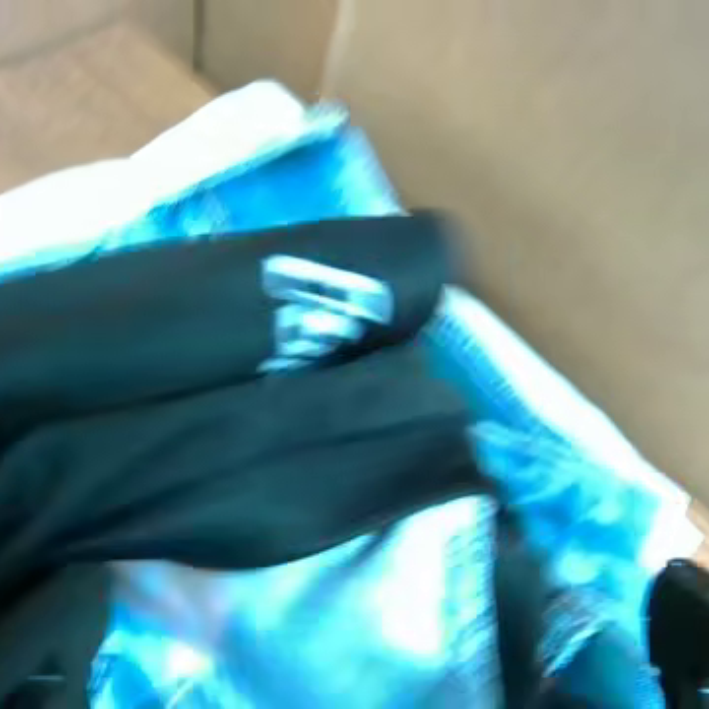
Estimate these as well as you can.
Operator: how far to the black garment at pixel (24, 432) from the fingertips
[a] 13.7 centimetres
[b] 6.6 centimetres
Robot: b
